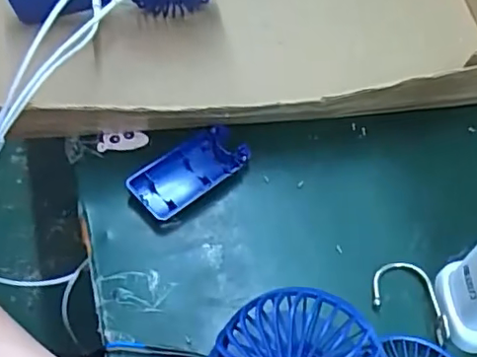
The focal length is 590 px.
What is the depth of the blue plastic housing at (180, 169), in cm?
46.0
